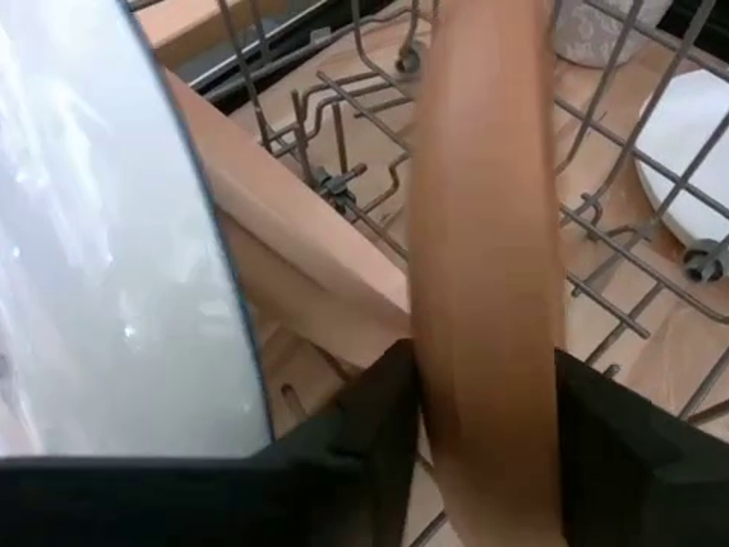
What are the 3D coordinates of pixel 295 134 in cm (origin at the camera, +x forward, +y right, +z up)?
(32.9, -4.4, 9.1)

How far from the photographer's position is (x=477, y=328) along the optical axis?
0.078 metres

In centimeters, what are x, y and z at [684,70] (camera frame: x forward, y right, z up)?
(37.8, 26.2, 16.7)

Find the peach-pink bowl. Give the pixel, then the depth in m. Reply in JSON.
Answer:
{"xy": [485, 199], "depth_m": 0.076}

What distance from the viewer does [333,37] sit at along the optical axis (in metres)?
0.378

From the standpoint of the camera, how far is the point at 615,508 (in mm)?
59

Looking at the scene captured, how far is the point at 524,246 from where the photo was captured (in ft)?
0.249

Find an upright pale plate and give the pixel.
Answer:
(76, 228)

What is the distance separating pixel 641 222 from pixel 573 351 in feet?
0.365

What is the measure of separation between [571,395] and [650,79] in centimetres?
40.2

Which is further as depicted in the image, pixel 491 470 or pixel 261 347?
pixel 261 347

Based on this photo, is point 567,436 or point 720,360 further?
point 720,360

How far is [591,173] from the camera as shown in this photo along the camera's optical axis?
0.329 metres

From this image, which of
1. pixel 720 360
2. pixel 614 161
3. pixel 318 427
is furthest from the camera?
pixel 614 161

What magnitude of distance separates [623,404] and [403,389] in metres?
0.034

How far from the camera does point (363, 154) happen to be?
33.6 cm

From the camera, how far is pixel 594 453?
0.214 feet

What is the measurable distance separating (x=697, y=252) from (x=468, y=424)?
0.286 metres

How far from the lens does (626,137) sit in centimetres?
34.6
